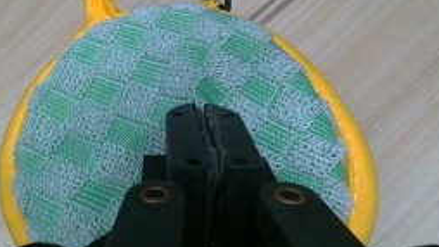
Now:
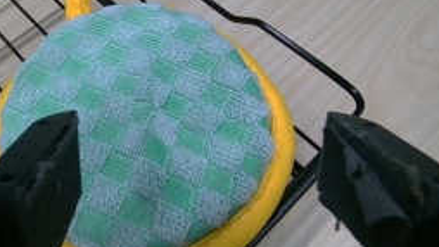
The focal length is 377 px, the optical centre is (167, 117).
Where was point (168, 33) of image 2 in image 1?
moved
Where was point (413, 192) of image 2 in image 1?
on the gripper
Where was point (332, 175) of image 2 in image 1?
on the gripper
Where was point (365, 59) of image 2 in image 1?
out of view
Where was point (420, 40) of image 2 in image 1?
out of view
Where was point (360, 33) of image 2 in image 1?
out of view
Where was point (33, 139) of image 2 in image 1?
on the gripper
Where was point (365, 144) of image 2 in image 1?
on the gripper
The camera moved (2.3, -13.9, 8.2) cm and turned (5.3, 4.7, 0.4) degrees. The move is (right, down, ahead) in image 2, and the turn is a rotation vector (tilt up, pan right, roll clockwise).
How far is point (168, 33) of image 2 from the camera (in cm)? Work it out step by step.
In image 1: it moved, so can't triangulate
Depth by eye ≈ 15.7 cm
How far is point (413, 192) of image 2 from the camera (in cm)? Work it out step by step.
In image 1: it moves with the camera, so can't triangulate
Depth by eye ≈ 6.8 cm
